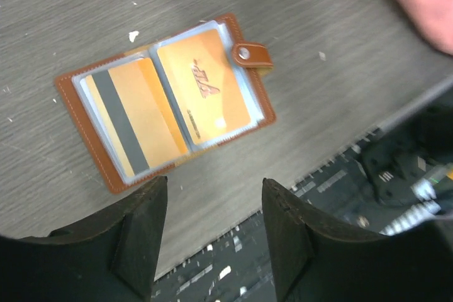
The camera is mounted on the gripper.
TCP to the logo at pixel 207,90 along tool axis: 4 inches
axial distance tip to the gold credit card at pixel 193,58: 5 inches
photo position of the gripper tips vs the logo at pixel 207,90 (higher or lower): lower
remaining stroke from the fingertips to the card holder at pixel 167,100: 4 inches
